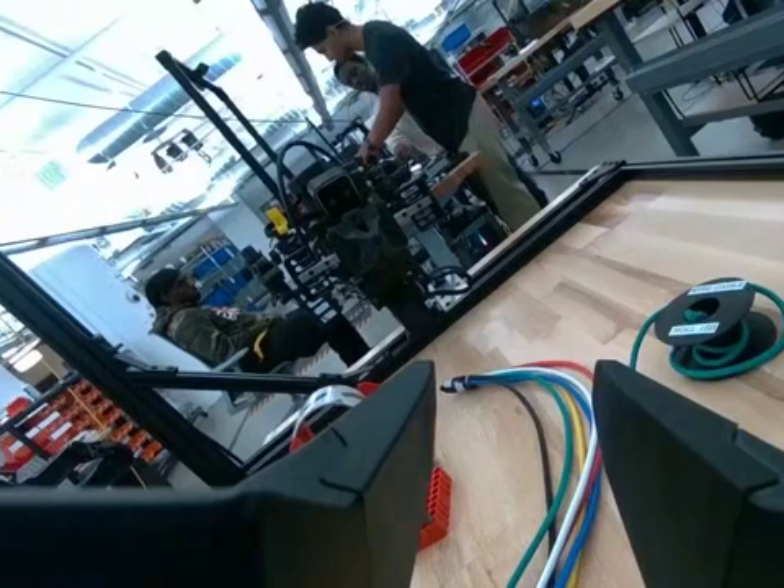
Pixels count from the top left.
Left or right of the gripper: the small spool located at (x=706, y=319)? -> Right, as far as I can tell.
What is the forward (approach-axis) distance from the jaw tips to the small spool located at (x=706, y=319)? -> Roughly 22.5 cm ahead of the tips.
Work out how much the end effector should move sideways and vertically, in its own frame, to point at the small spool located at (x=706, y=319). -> It's 14.6 cm to the right and 8.6 cm down.
